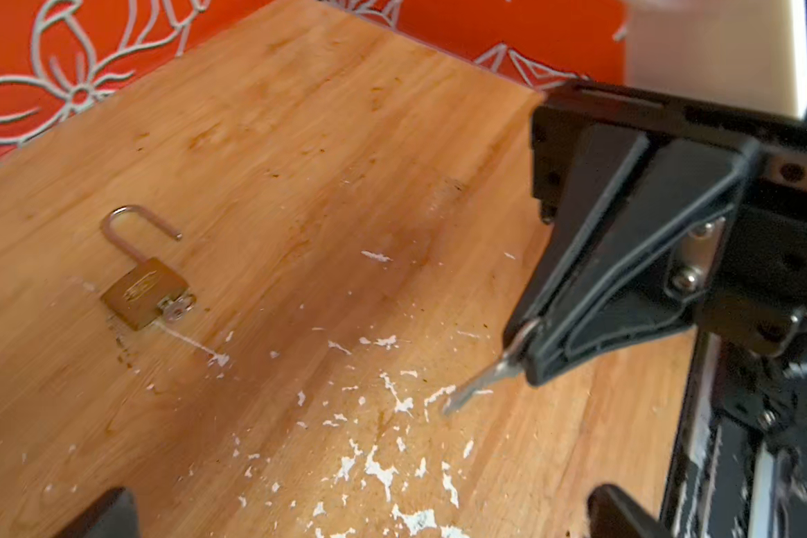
Suppose the brass padlock near (148, 295) and the thin silver key near (508, 367) swapped spots. In the image, which side of the brass padlock near (148, 295) would the thin silver key near (508, 367) then be on: left or right?
(1) right (2) left
-> (2) left
Which direction in the camera image, left or right, would you advise sending the gripper so it ends up farther from the brass padlock near (148, 295)?
(1) right (2) left
-> (1) right
To get farther from the thin silver key near (508, 367), which way should the gripper slide sideways in the camera's view, left or right?
(1) left (2) right
-> (1) left
